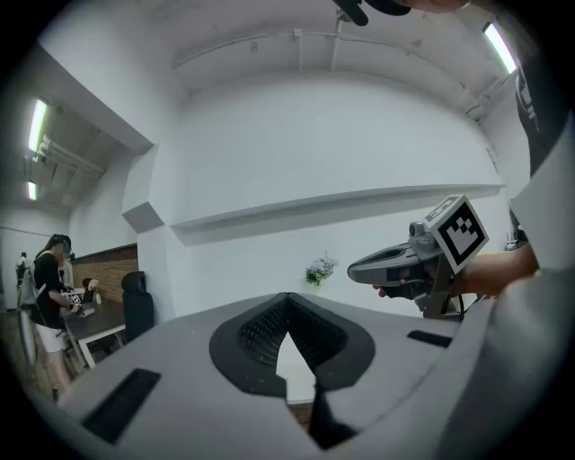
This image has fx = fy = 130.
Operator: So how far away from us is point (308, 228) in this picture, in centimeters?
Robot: About 87.7 centimeters from the camera.
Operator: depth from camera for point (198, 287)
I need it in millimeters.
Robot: Around 862 millimeters.
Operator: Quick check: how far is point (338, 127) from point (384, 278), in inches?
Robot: I get 40.2 inches.
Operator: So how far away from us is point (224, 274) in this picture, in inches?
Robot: It's 34.1 inches away.
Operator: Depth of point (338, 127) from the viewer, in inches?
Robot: Close to 30.9 inches.
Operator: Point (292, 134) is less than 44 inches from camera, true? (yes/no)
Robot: yes
